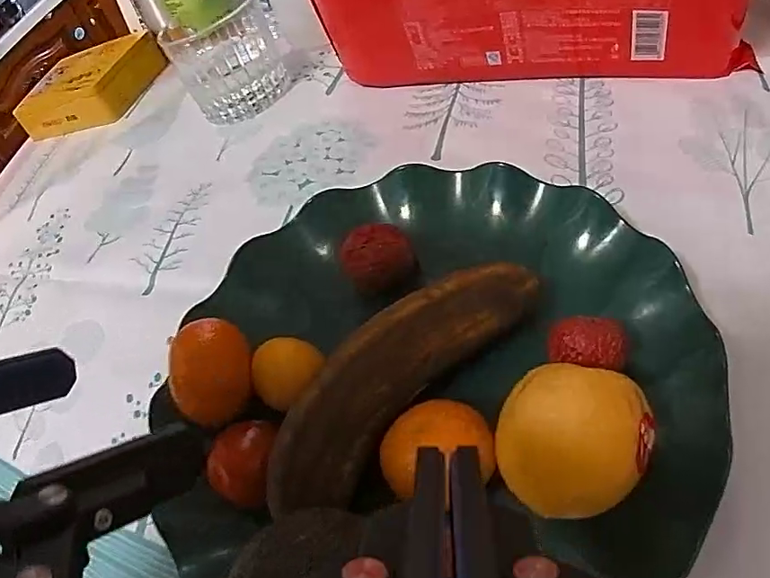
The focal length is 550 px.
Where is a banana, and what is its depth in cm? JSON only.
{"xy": [329, 436], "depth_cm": 19.0}
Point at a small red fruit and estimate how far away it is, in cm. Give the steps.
Position in the image: (593, 342)
Opposite edges: (548, 335), (628, 346)
Size in the image = √((628 − 548)² + (346 − 335)²) = 81 px
Actual size ≈ 3.1 cm
Distance from the camera = focal length × actual size ÷ size in the image = 550 × 3.1 ÷ 81 = 21.0 cm
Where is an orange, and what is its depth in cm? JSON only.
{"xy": [208, 363], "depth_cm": 21.0}
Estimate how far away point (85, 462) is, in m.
0.103
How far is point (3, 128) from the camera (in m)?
0.966
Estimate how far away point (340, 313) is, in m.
0.257
